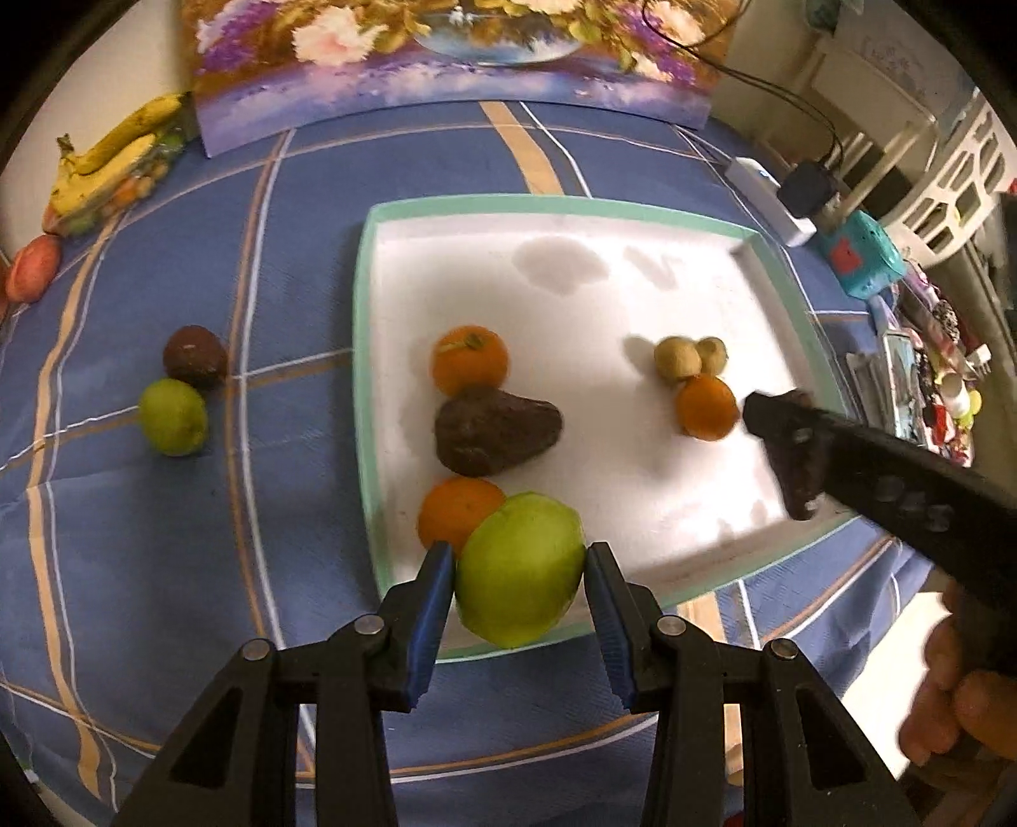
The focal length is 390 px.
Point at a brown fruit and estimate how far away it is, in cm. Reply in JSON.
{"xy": [196, 357], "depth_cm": 14.8}
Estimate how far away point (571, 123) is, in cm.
28.4
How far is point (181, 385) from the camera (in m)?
0.139
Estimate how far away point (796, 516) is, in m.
0.128
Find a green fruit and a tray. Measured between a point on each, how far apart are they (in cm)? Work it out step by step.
Green fruit: pixel (520, 567), depth ≈ 10.7 cm
Tray: pixel (580, 282), depth ≈ 21.8 cm
Offset in the image plane ≈ 13.8 cm
Depth offset = 21.8 - 10.7 = 11.1 cm
Total distance = √(offset in the image plane² + depth offset²) = √(13.8² + 11.1²) = 17.7 cm
